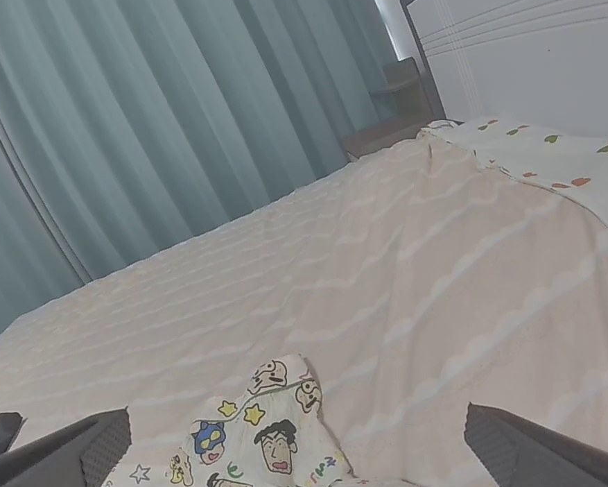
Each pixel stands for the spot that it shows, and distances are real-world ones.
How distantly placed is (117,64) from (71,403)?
1309 mm

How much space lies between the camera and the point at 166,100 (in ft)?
4.44

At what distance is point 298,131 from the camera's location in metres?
1.48

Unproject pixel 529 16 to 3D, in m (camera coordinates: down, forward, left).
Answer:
(-0.395, 0.504, -0.401)

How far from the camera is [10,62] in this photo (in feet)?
3.94

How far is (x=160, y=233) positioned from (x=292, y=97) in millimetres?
846

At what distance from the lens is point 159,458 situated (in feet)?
1.20

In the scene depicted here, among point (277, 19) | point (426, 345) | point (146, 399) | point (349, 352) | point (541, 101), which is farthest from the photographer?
point (277, 19)

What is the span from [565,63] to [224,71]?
120.2 centimetres

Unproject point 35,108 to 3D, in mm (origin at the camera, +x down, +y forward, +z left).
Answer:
(-600, 1297, 1202)

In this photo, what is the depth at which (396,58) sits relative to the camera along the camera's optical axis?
4.395 ft

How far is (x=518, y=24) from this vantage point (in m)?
0.55

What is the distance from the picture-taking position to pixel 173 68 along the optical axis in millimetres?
1306

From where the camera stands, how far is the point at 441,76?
0.99 meters

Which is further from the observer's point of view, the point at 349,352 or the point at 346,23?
the point at 346,23

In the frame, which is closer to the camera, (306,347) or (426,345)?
(426,345)

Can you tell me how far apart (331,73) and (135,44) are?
0.82 m

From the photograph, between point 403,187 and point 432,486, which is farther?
point 403,187

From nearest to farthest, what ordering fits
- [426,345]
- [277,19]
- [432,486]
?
[432,486]
[426,345]
[277,19]

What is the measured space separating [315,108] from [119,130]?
0.84 m

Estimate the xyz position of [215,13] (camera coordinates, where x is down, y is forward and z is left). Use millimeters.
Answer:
(-903, 1233, 341)

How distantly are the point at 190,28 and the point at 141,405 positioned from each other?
1.35 m

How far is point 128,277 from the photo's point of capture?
1.14 metres
